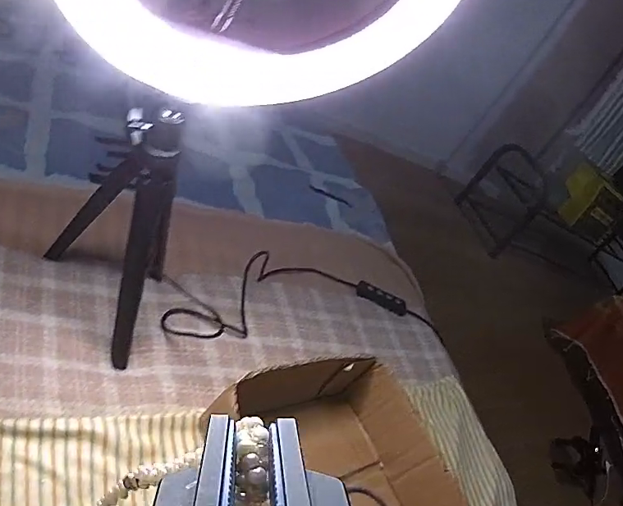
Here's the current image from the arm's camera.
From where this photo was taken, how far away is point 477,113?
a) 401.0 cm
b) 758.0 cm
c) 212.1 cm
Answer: c) 212.1 cm
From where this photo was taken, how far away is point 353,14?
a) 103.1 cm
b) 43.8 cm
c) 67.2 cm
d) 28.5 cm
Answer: d) 28.5 cm
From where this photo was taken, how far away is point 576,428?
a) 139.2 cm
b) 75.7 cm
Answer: a) 139.2 cm
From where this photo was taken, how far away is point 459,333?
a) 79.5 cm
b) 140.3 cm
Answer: b) 140.3 cm
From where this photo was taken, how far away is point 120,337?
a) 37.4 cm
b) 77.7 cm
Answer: a) 37.4 cm
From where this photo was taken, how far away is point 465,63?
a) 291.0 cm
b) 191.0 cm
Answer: b) 191.0 cm
